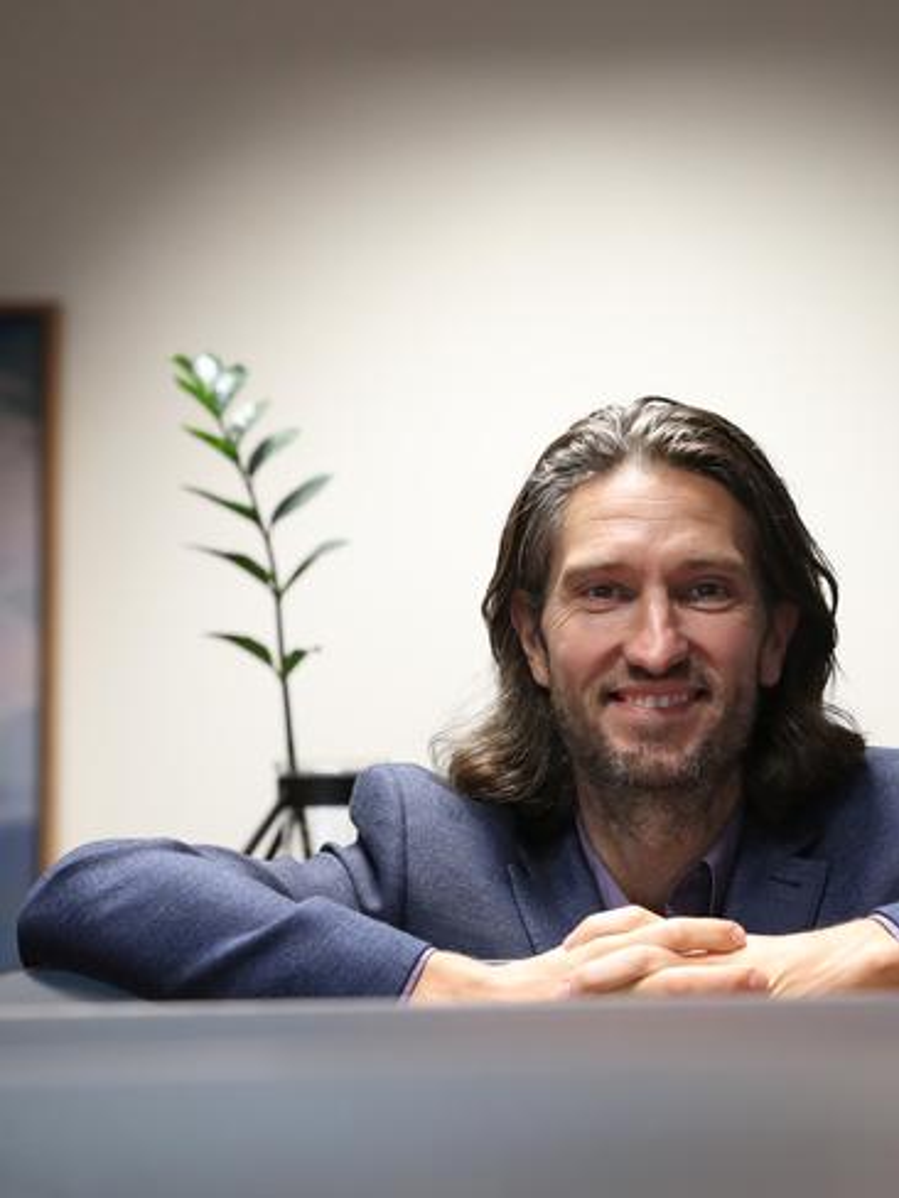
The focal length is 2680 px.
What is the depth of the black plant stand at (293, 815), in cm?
441.8
